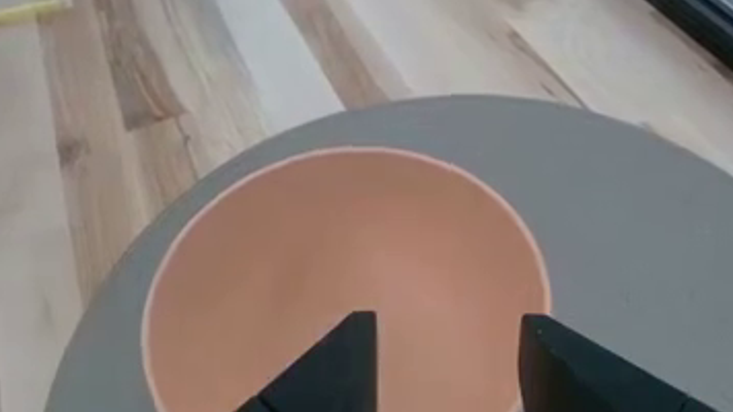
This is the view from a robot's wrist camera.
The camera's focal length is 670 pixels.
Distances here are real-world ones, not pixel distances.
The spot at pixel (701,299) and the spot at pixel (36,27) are 49.1 cm apart.
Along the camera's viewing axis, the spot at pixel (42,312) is 34.2 cm out.
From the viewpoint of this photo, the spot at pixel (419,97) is 41.7 cm away.
